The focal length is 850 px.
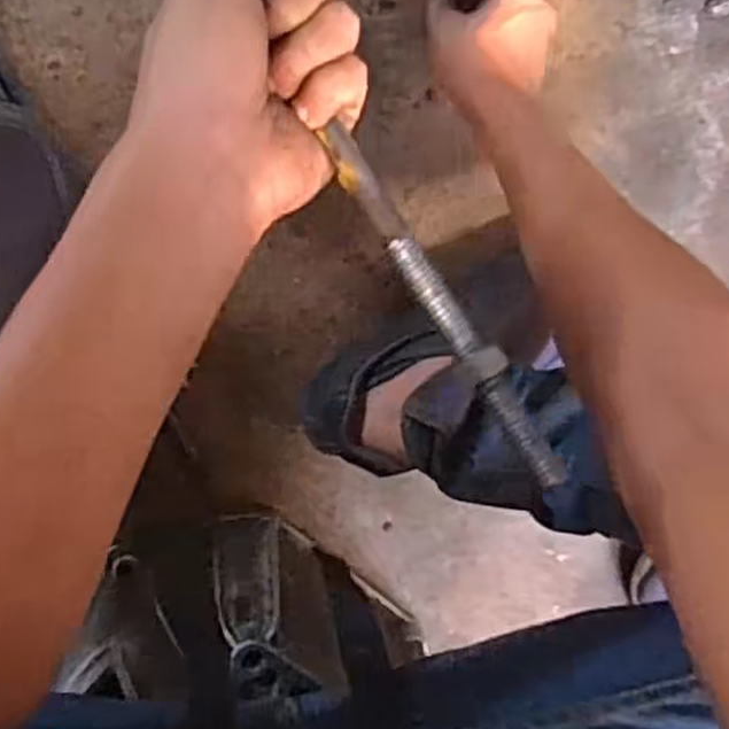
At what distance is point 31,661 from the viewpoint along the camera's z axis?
0.963 ft

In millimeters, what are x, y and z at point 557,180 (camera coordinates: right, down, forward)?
(98, -97, 445)

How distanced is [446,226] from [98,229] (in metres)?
0.423

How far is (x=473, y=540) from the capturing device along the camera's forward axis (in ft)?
2.366

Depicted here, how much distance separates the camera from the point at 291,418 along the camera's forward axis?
26.24 inches

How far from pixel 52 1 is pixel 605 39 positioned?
0.412 metres

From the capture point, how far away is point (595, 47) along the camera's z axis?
2.088ft

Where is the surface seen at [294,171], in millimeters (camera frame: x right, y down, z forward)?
(-25, -67, 287)

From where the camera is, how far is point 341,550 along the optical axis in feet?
2.293

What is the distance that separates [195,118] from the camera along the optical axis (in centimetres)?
26.2

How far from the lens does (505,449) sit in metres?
0.533

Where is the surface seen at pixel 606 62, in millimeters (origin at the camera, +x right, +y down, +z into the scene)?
(181, -231, 642)

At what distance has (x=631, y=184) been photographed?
673 millimetres

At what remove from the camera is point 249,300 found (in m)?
0.651
